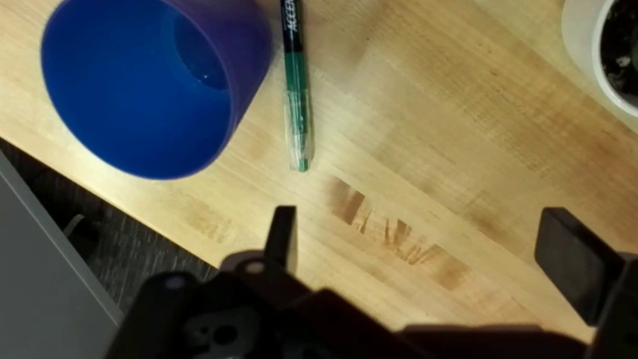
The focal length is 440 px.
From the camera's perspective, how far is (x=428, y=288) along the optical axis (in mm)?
322

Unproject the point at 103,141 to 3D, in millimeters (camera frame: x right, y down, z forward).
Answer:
(-98, -17, 205)

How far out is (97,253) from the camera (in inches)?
67.65

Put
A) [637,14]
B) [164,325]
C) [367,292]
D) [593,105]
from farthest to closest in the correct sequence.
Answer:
[367,292], [593,105], [637,14], [164,325]

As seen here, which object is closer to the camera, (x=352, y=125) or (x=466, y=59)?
(x=466, y=59)

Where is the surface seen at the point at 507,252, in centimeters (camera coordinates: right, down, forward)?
(12.8, 4.9, 29.4)

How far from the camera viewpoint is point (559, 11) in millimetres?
219

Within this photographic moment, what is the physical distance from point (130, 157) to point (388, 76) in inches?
5.65

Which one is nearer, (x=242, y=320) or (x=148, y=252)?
(x=242, y=320)

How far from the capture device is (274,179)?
0.301 meters

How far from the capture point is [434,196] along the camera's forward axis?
28.4 cm

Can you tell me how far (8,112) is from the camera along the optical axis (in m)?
0.317

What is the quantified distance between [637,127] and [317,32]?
187 millimetres

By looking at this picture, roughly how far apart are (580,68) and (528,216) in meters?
0.096

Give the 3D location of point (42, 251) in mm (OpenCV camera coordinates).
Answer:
(-889, 231, 1464)

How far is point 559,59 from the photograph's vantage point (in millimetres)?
230

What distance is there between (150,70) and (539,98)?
0.708 ft

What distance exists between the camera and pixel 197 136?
22.5 cm

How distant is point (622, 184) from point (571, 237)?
0.161m

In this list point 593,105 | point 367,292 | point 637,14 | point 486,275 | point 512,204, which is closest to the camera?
point 637,14

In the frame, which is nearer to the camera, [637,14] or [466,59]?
[637,14]

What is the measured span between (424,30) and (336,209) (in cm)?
12.9

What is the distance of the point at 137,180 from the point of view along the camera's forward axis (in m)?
0.324
